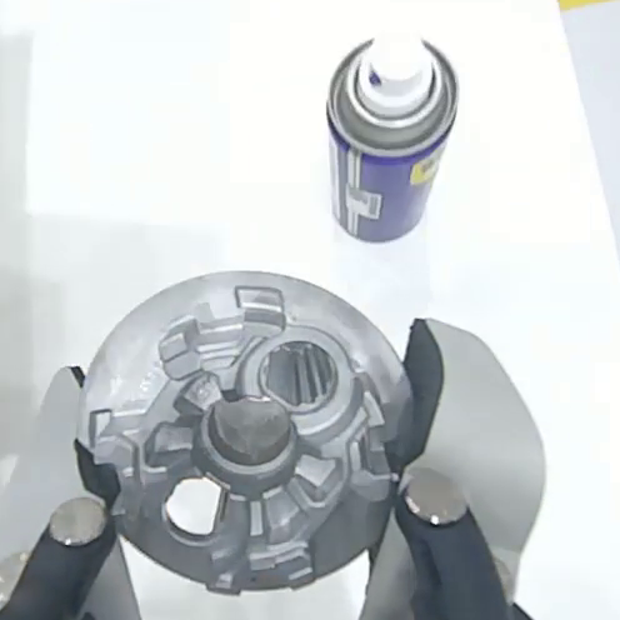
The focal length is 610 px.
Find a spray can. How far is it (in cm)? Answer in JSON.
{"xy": [385, 156], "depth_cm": 20.4}
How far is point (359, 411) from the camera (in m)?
0.10
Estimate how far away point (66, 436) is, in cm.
10.2
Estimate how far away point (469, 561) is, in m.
0.07
